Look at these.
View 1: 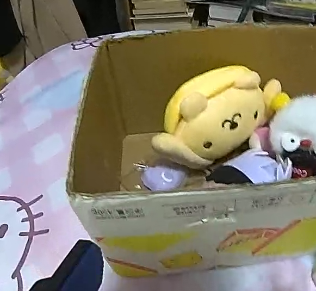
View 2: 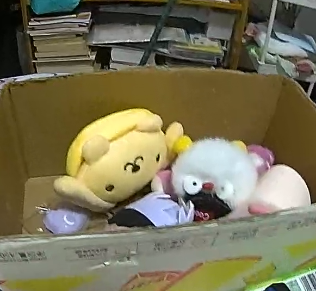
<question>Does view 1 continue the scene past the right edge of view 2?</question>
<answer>no</answer>
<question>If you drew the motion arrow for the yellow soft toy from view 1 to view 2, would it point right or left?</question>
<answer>left</answer>
